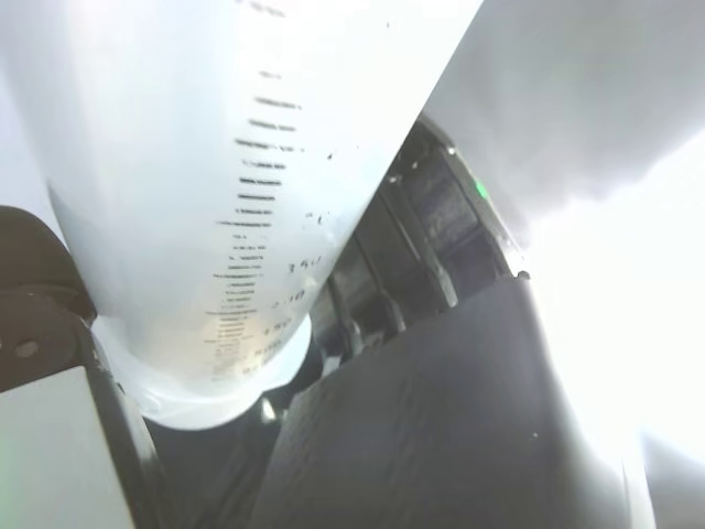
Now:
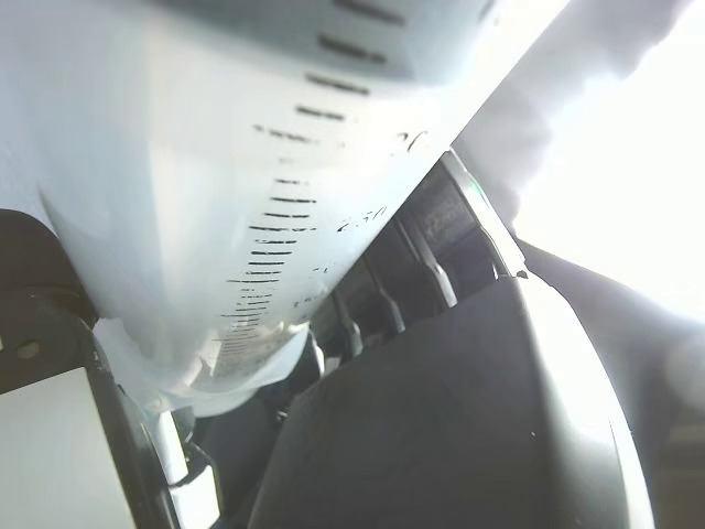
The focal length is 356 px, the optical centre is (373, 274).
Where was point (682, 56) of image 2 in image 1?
[652, 196]
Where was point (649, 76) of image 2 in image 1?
[623, 206]
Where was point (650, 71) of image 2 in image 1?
[625, 202]
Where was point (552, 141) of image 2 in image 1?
[533, 242]
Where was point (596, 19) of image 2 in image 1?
[587, 152]
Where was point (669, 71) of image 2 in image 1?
[640, 205]
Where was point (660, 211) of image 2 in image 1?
[617, 318]
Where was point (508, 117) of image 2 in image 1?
[498, 214]
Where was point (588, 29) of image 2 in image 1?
[579, 158]
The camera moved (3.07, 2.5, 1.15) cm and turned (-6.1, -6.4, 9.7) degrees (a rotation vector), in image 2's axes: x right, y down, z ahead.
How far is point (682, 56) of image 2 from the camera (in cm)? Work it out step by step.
Match in image 1: (652, 196)
Lens distortion: too large to triangulate
Estimated depth: about 29.5 cm
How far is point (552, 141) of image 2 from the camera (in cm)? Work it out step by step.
Match in image 1: (533, 242)
Lens distortion: small
With the camera's turn undone = (533, 242) rotated by (6.1, 6.4, -9.7) degrees = (575, 168)
Shift in y = 168 - 141 = 27 px
Pixels from centre = 168 - 274 = -106 px
Depth = (focal length * move down - pixels from centre * move ahead) / shift = (356 * 2.5 - (-106) * 1.15) / 27 = (890 - (-121.9)) / 27 = 1011.9 / 27 = 37.5 cm
